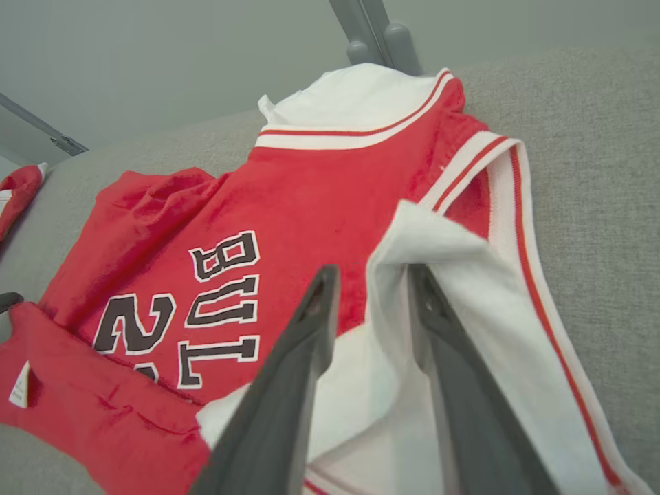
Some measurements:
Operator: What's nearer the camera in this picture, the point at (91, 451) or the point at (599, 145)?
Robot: the point at (599, 145)
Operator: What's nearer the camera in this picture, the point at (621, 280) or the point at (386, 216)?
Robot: the point at (621, 280)
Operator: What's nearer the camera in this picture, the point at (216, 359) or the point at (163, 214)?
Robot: the point at (216, 359)
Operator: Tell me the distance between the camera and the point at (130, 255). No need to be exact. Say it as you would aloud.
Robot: two hundred fifty-three millimetres
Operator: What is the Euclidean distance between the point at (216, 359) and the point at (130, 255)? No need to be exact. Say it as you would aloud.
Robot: one hundred eighteen millimetres
